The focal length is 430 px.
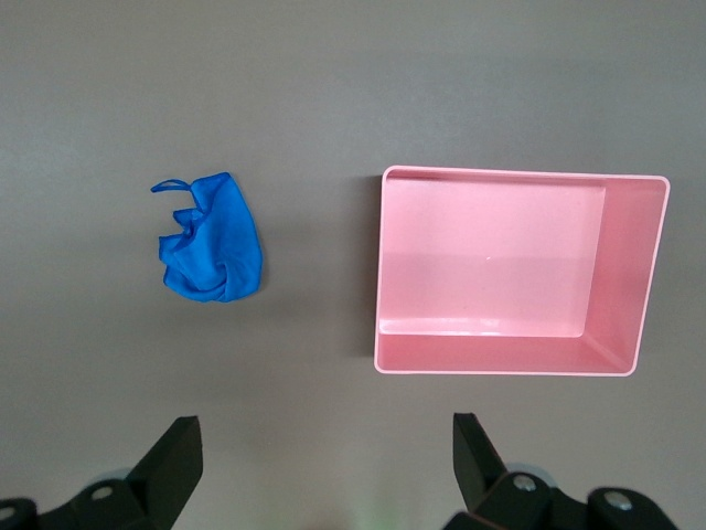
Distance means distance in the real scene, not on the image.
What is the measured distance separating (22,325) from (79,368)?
0.314ft

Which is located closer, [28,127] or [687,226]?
[28,127]

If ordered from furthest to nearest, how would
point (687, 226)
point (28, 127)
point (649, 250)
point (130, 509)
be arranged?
point (687, 226) > point (28, 127) > point (649, 250) > point (130, 509)

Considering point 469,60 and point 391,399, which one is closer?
point 469,60

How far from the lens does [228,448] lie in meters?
0.638

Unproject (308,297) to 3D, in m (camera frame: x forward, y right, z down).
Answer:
(0.593, -0.065, 0.043)

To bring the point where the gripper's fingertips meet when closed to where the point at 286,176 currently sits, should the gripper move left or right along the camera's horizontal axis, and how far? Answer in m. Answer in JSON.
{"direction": "left", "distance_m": 0.080}

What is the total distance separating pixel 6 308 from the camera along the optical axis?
22.91 inches

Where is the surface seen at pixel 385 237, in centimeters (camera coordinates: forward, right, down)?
(57.4, 4.0, -3.9)

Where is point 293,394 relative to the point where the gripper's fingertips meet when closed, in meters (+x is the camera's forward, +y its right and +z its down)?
(0.459, -0.079, 0.127)

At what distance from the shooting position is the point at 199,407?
24.53 inches

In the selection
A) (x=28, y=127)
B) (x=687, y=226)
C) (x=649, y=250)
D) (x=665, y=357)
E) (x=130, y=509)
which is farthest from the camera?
(x=665, y=357)

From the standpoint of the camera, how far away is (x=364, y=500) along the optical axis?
66.5cm

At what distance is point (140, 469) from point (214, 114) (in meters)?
0.504

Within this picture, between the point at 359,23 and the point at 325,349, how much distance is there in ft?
1.402

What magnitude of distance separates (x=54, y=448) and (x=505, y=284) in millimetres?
703

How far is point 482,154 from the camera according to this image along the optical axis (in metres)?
0.556

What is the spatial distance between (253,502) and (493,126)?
65.4 centimetres

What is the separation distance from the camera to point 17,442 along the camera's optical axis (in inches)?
24.62

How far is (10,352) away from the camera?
23.45 inches

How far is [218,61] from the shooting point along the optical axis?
20.60 inches

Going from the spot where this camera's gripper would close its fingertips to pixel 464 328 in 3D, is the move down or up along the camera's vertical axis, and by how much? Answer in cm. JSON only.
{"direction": "down", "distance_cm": 2.8}

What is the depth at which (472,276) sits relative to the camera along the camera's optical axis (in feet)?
1.933

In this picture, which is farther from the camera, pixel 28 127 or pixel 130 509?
pixel 28 127

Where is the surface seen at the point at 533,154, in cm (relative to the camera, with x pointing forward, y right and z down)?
(55.8, 23.3, -14.8)

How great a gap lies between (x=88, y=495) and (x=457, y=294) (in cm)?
53.4

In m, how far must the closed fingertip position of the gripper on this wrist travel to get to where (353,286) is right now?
0.428
